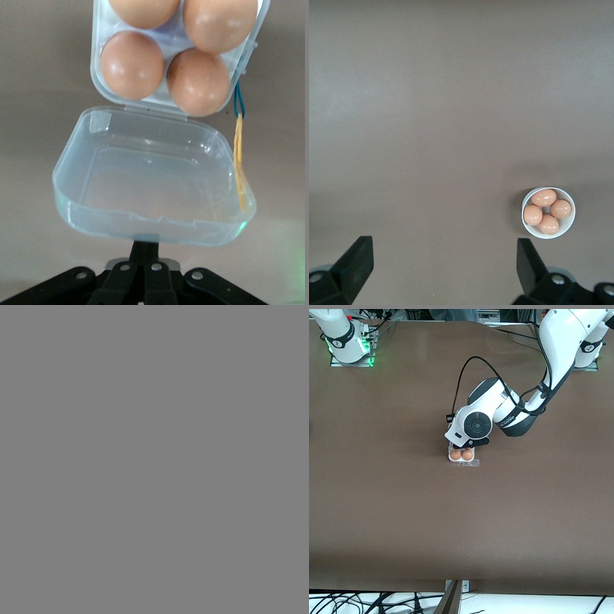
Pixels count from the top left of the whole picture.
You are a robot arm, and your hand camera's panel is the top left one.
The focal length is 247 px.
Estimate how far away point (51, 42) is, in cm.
18.5
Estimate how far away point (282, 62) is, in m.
0.201
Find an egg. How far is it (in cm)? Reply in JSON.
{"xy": [132, 65], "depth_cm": 15.1}
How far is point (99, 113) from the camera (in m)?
0.179
